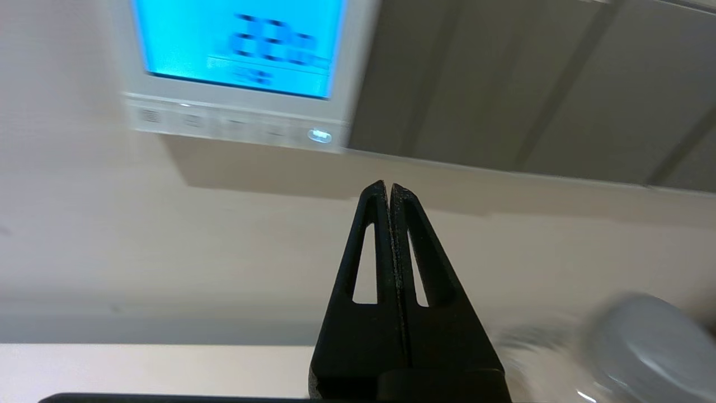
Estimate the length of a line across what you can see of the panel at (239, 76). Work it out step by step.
Actual size: about 8.7 cm
Edges: (120, 76), (362, 76)
Size in pixels = 362 - 120 = 242 px
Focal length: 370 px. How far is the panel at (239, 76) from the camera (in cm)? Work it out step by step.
Depth = focal length * actual size / size in pixels = 370 * 8.7 / 242 = 13.3 cm
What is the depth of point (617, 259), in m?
0.272
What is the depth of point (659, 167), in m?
0.187
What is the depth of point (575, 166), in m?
0.180
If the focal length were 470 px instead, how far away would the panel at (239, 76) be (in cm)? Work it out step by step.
Depth = focal length * actual size / size in pixels = 470 * 8.7 / 242 = 16.9 cm
